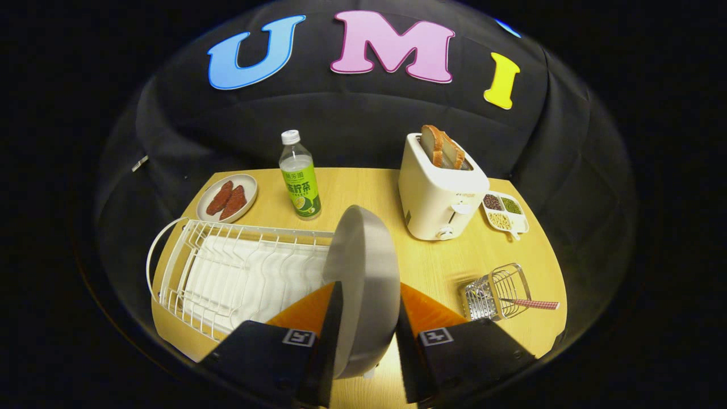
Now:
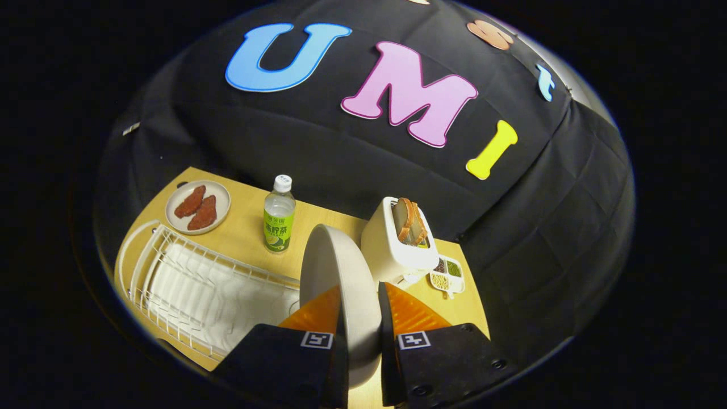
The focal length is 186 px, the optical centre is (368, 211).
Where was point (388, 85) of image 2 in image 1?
[367, 42]
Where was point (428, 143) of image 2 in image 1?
[434, 80]
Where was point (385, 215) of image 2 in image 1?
[412, 148]
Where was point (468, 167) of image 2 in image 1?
[487, 98]
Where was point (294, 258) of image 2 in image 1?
[332, 219]
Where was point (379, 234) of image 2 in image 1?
[413, 171]
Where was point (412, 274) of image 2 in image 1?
[463, 203]
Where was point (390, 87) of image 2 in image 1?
[369, 42]
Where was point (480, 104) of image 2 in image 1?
[463, 41]
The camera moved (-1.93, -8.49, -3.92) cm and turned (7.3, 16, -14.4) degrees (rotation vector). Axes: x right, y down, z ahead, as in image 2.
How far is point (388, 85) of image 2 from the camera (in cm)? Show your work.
In image 1: (367, 42)
Lens distortion: too large to triangulate
Estimated depth: about 35.8 cm
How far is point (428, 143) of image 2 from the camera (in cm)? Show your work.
In image 1: (434, 80)
Lens distortion: too large to triangulate
Estimated depth: about 50.0 cm
